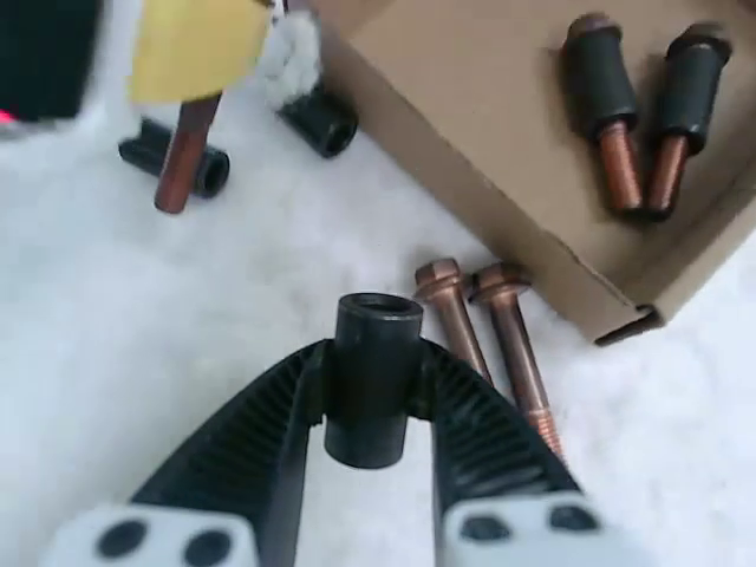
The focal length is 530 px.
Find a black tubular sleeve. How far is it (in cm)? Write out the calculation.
Position in the image: (369, 396)
Endpoints: (365, 468), (385, 294)
Size in pixels = √((385 − 365)² + (468 − 294)²) = 175 px
Physical size ≈ 4.1 cm
Depth = focal length × physical size / size in pixels = 530 × 4.1 / 175 = 12.4 cm
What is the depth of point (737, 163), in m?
0.200
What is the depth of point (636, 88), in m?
0.210
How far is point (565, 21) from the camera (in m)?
0.219
